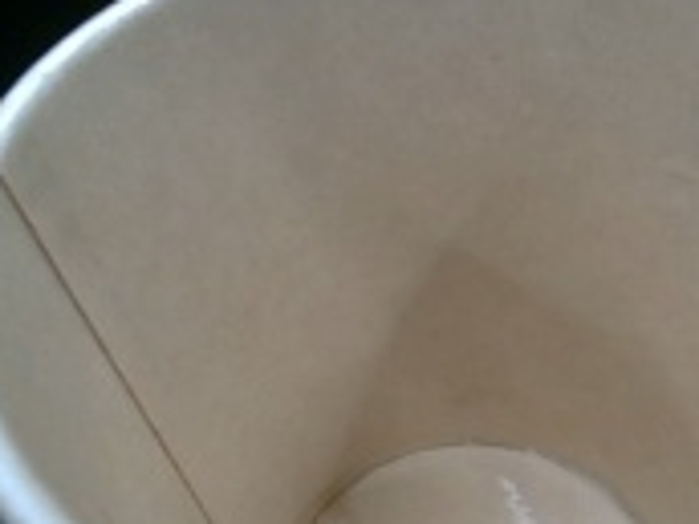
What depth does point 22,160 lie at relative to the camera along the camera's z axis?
0.254 feet

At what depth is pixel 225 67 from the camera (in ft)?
0.306

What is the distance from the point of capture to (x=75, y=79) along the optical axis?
0.081 metres

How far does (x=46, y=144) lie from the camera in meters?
0.080

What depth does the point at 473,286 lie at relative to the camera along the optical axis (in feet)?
0.448

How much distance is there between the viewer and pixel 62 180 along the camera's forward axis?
81 mm

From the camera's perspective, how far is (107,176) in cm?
8.6

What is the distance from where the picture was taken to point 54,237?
0.265 ft
